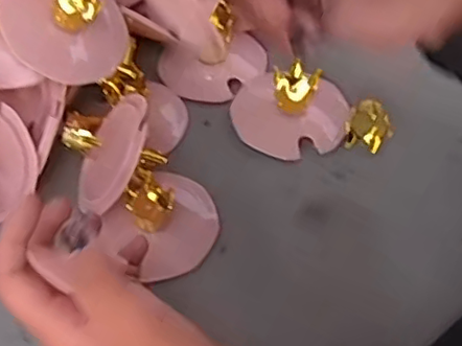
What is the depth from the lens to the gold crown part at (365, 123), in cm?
39.7
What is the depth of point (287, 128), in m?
0.41
